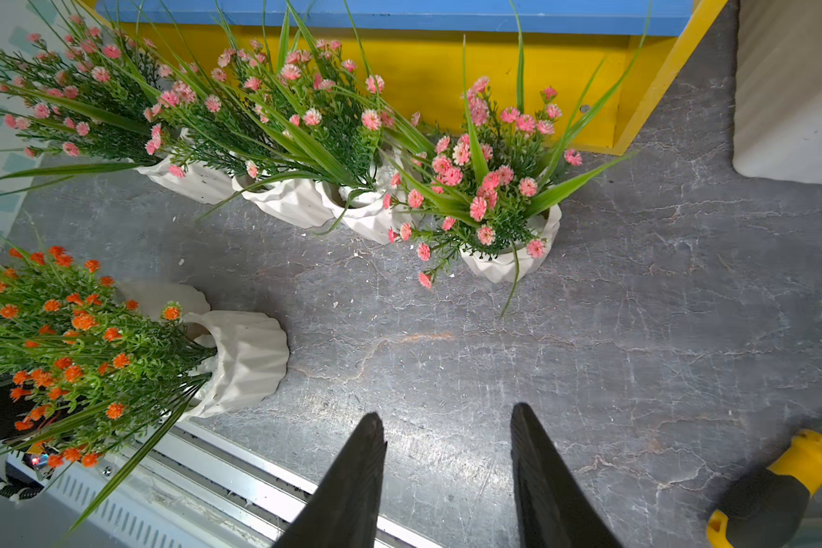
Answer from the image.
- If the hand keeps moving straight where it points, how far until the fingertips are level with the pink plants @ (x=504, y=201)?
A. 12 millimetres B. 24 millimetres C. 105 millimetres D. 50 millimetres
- C
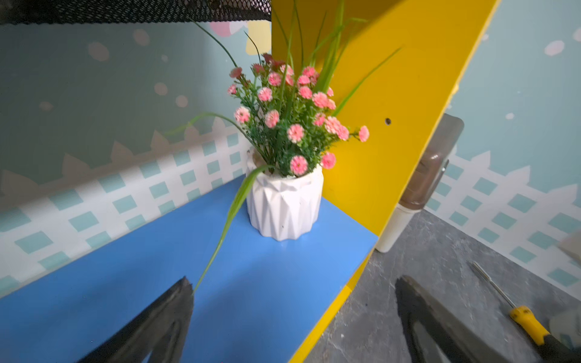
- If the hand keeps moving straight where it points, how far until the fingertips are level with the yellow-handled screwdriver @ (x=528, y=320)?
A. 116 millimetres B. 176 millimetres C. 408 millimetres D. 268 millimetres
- A
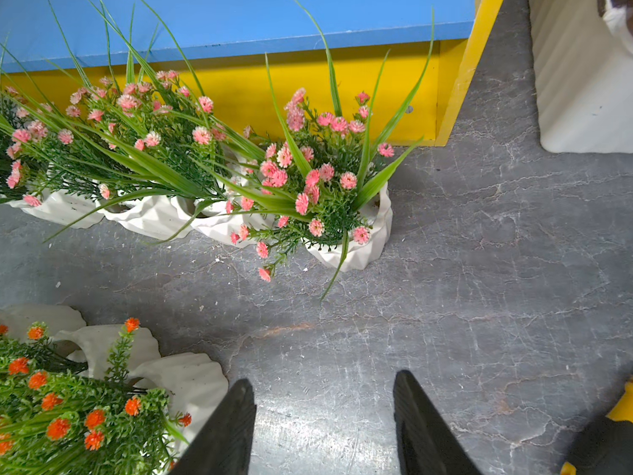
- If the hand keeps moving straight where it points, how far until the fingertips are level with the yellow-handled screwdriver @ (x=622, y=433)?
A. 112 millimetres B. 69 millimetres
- B
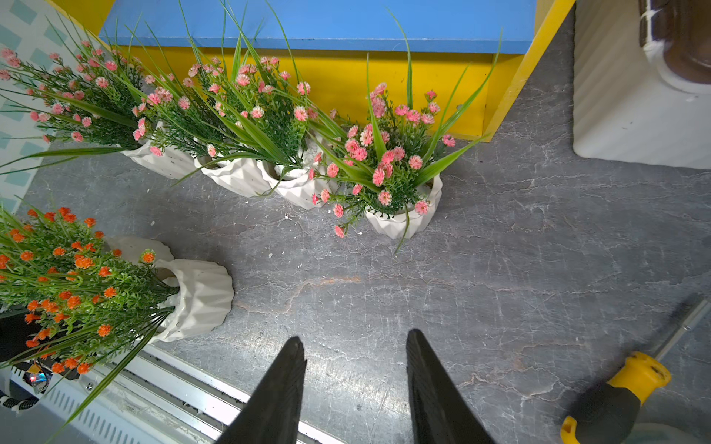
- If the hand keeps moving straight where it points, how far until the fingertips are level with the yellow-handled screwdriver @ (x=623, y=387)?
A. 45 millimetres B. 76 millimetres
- B
